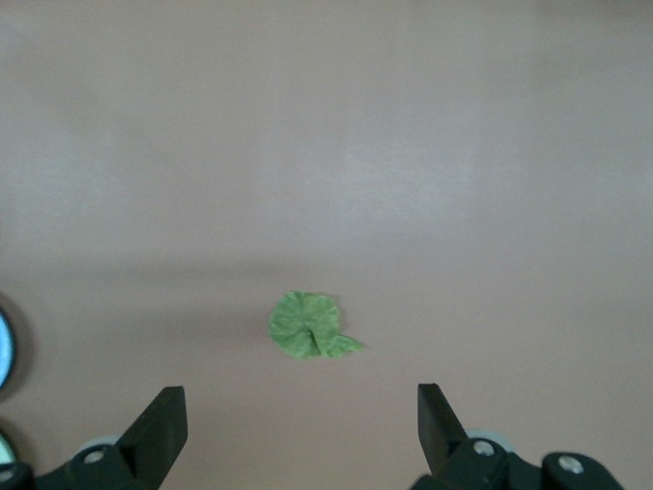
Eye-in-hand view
Question: What depth would a depth sensor at the camera report for the lettuce?
Answer: 23.7 inches

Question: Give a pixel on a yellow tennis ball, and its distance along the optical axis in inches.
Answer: can't see any yellow tennis ball

